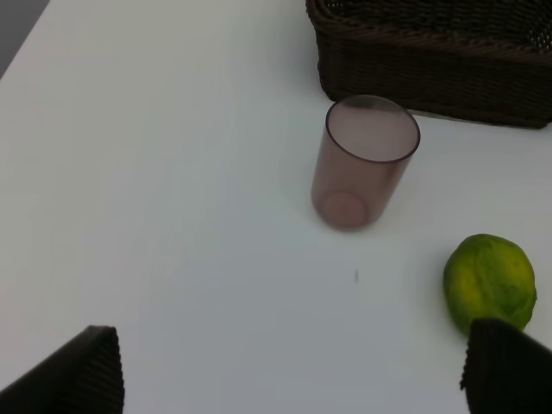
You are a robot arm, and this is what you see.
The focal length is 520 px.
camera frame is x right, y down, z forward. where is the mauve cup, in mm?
70, -56, 405
